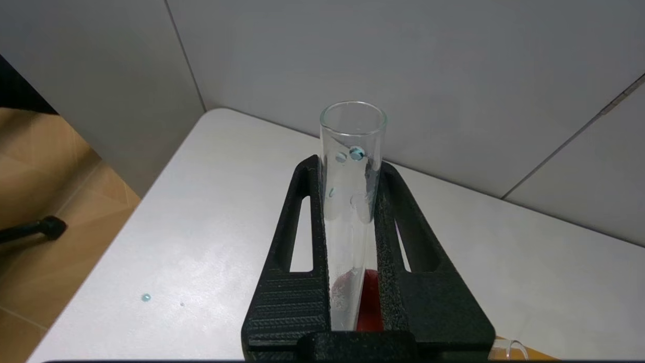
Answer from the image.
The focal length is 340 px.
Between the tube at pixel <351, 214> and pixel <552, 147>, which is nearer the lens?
tube at pixel <351, 214>
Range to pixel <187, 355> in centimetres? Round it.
31
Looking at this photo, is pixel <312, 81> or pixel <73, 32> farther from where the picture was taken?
pixel <73, 32>
